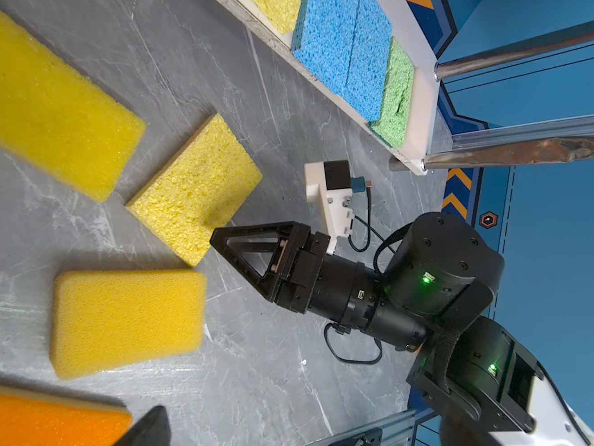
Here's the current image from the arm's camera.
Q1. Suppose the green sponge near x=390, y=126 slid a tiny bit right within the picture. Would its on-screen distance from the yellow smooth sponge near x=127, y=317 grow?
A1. yes

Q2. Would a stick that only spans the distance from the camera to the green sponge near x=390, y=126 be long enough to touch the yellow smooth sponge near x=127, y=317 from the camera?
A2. yes

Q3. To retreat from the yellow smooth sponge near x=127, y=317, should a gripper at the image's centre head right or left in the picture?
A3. right

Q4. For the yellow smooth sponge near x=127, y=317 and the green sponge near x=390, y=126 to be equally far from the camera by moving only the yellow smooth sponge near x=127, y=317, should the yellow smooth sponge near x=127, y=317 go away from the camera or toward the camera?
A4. away from the camera

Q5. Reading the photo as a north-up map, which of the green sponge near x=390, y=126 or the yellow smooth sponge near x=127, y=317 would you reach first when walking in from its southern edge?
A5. the yellow smooth sponge

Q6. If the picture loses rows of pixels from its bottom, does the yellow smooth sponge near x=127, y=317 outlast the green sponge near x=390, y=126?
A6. no

